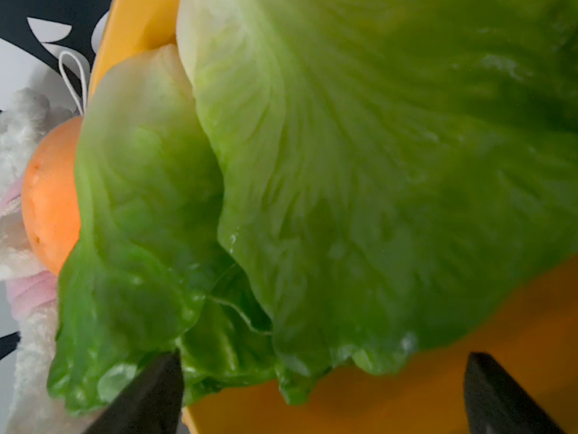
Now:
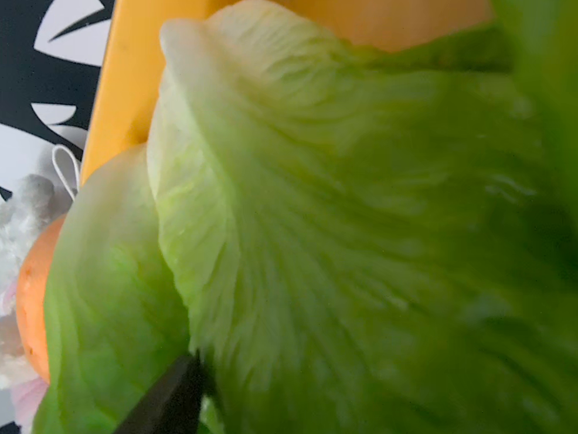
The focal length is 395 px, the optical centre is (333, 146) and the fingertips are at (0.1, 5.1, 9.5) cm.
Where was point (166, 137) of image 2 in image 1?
[200, 22]
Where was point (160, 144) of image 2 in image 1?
[193, 29]
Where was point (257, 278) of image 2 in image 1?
[304, 126]
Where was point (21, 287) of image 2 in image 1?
[29, 181]
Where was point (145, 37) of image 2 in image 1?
out of view
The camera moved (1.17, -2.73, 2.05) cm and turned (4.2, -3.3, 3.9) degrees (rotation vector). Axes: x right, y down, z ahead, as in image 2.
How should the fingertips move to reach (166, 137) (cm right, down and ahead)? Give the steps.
Match in image 1: (200, 22)
Lens distortion: small, but non-square pixels can throw off triangulation
Depth ≈ 12.2 cm
Right of the camera = (x - centre x) * depth / focal length = (166 - 333) * 12.2 / 395 = -5.2 cm
Down from the camera = (y - centre y) * depth / focal length = (137 - 146) * 12.2 / 395 = -0.3 cm
From the fingertips = (right, down, depth) - fingertips = (-5.2, -0.3, 12.2) - (0.1, 5.1, 9.5) = (-5.3, -5.4, 2.7) cm
Would the fingertips close on that exact spot? no
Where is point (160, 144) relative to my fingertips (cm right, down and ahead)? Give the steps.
Match in image 1: (193, 29)
Lens distortion: small, but non-square pixels can throw off triangulation
Depth ≈ 12.6 cm
Right of the camera = (x - centre x) * depth / focal length = (160 - 333) * 12.6 / 395 = -5.5 cm
Down from the camera = (y - centre y) * depth / focal length = (144 - 146) * 12.6 / 395 = -0.1 cm
From the fingertips = (right, down, depth) - fingertips = (-5.5, -0.1, 12.6) - (0.1, 5.1, 9.5) = (-5.6, -5.2, 3.1) cm
Would the fingertips close on that exact spot? no
